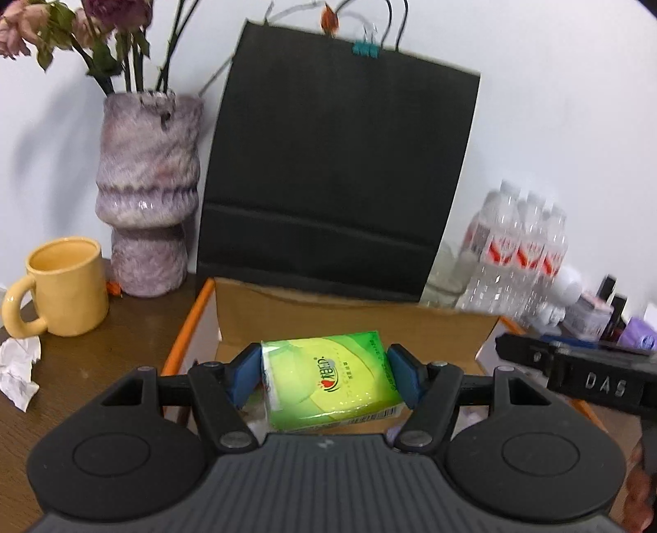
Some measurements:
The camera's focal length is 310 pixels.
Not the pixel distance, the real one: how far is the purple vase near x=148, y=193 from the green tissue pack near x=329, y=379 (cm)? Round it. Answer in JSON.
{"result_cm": 27}
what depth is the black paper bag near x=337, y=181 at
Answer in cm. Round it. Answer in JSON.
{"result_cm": 29}
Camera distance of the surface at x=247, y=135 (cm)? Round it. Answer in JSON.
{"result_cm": 27}
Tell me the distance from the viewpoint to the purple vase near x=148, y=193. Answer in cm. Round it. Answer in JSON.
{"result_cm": 27}
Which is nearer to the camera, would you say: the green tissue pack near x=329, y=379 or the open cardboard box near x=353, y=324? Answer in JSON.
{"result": "green tissue pack"}
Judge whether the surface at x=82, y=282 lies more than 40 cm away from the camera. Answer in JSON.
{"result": false}
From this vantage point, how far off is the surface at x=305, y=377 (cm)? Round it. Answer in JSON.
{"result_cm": 13}
